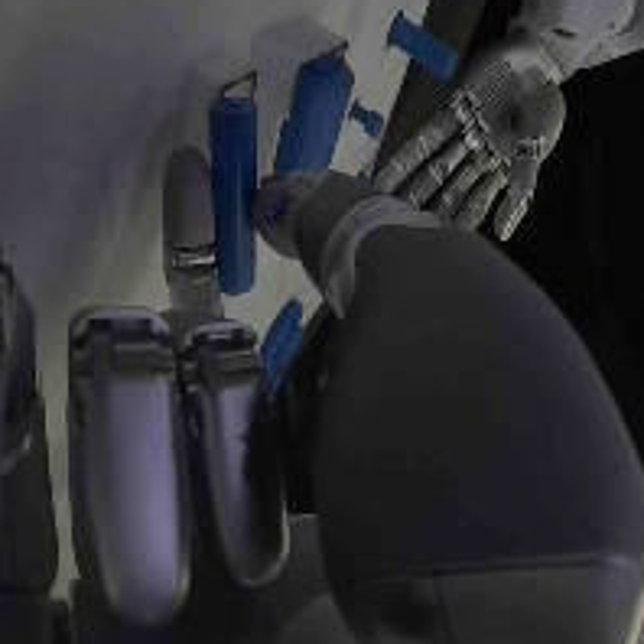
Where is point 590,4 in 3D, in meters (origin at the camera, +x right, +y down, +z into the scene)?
(0.242, -0.215, 0.306)

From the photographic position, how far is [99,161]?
0.105m

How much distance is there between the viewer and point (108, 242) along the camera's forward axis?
0.126 m

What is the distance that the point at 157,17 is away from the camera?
0.315 ft

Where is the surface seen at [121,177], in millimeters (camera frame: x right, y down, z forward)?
(-58, -33, 116)

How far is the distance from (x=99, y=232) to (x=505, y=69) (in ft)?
1.159

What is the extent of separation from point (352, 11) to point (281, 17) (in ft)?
0.230

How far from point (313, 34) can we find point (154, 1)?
82 mm

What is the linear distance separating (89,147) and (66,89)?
1.7 centimetres

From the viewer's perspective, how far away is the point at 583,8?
304 mm

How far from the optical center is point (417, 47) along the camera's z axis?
23.2 centimetres

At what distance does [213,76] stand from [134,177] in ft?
0.121

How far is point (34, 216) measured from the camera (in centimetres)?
9.2

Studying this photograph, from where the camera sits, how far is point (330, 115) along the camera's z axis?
0.515ft

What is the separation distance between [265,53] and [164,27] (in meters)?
0.048

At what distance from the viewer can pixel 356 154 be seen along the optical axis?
33.9cm

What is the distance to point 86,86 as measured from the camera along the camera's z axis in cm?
8.8

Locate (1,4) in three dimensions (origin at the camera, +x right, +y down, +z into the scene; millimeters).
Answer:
(-58, -45, 58)
